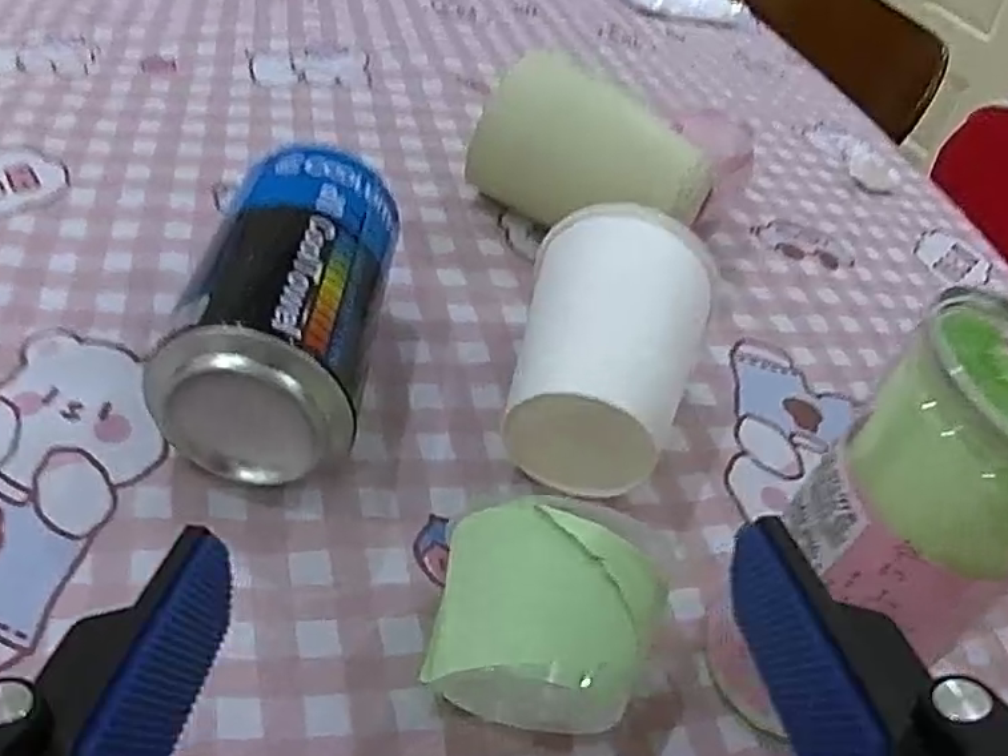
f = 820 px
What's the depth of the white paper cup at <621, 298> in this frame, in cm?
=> 27.3 cm
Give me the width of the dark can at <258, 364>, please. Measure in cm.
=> 5.8 cm
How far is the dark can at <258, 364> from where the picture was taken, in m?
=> 0.215 m
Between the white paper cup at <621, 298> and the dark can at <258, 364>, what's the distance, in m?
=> 0.123 m
